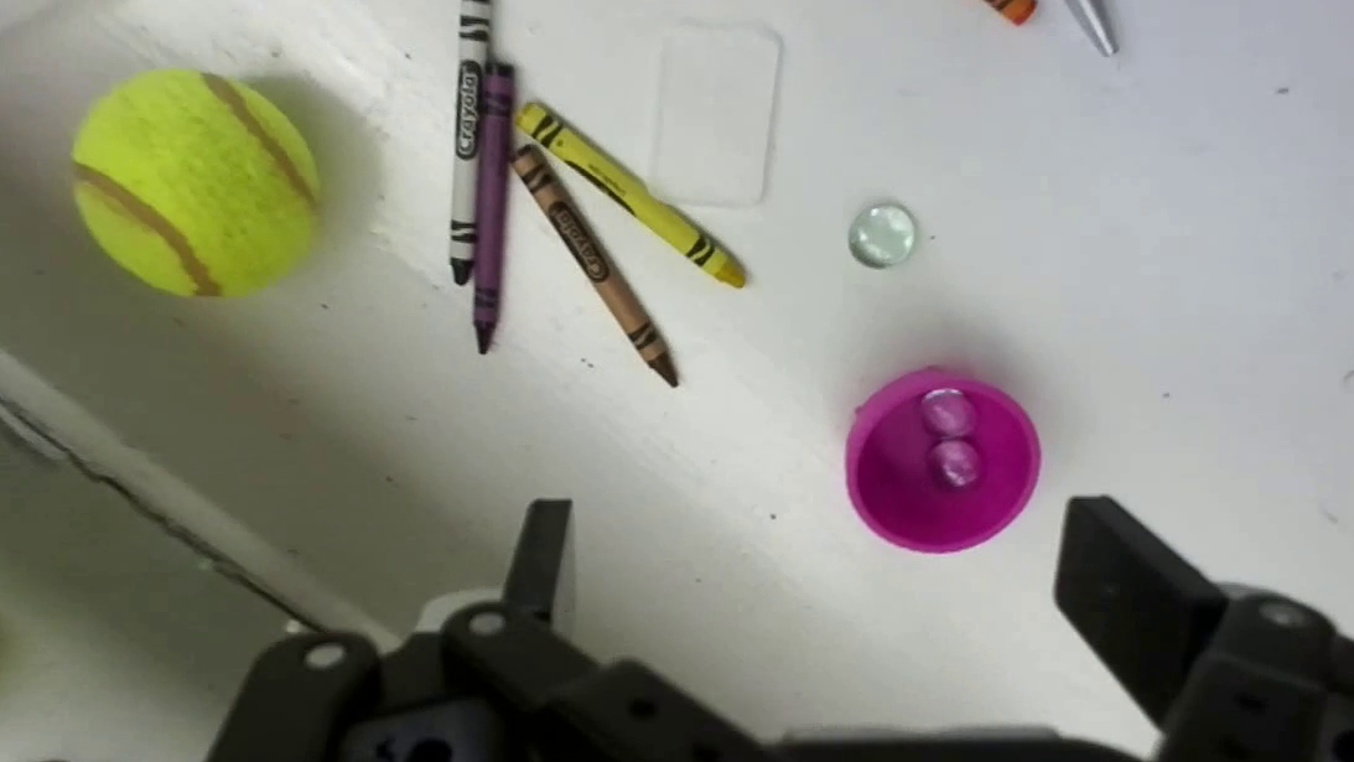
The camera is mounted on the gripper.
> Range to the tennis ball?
Approximately 24.3 centimeters
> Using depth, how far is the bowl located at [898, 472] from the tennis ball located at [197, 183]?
Approximately 23.4 centimeters
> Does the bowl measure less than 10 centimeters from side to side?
Yep
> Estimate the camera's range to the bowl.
Approximately 31.4 centimeters
